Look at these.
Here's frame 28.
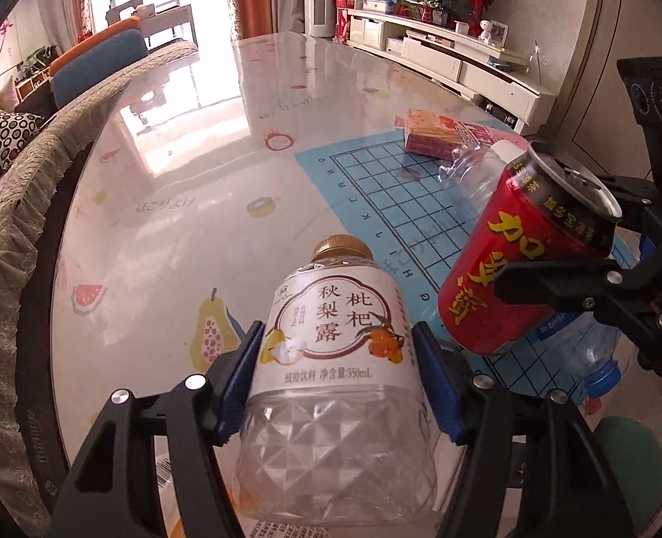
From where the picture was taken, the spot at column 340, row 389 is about 6.7 cm away.
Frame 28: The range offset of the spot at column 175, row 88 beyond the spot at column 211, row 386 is 38.7 cm.
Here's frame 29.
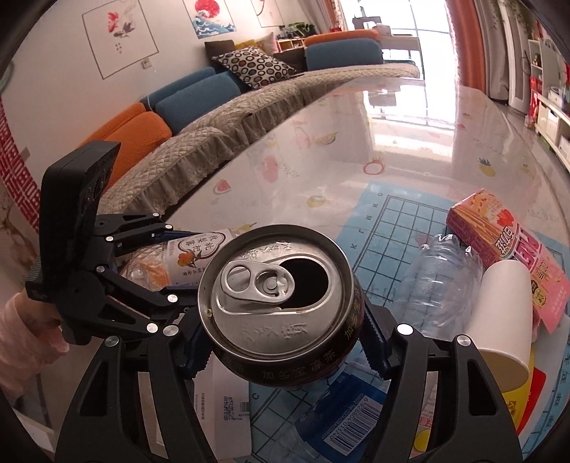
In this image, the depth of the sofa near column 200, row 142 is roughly 90.4 cm.
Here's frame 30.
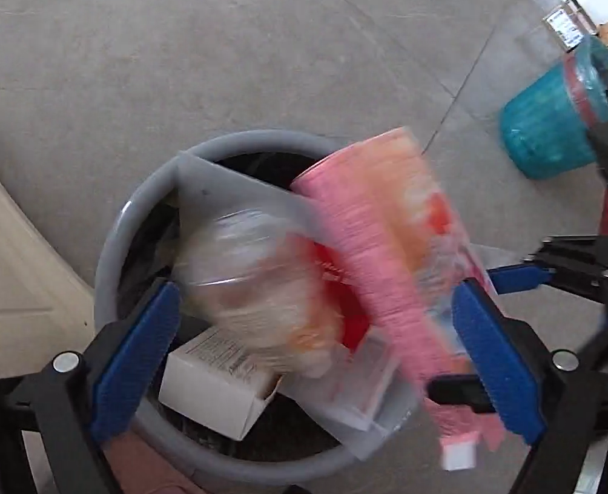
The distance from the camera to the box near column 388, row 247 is 14.7 cm.
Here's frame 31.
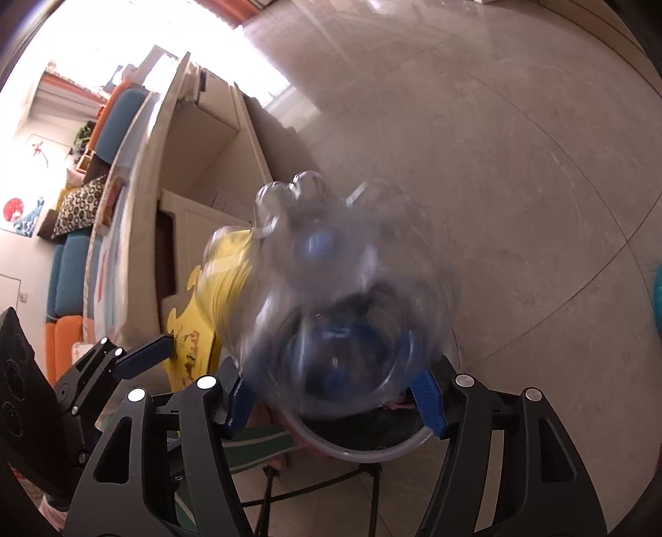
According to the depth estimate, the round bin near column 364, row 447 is 26.3 cm from the camera.
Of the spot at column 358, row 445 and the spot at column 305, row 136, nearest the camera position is the spot at column 358, row 445.
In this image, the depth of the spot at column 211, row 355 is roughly 12.6 cm.
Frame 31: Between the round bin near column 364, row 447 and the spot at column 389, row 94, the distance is 80.6 cm.
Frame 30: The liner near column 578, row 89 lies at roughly 44.9 cm from the camera.
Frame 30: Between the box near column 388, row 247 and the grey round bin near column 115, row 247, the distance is 15.6 cm.
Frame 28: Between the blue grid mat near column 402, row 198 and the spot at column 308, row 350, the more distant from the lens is the blue grid mat near column 402, row 198.
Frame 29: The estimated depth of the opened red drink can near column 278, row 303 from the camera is 7.6 cm.
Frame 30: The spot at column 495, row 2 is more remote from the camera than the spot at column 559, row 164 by 19.0 cm.
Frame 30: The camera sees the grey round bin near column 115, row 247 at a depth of 20.3 cm.
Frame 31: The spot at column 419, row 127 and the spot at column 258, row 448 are 77.8 cm apart.
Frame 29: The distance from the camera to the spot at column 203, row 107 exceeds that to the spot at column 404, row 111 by 95.7 cm.
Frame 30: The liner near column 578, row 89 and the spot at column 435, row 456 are 64.8 cm apart.
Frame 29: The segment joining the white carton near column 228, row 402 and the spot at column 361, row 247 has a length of 19.2 cm.
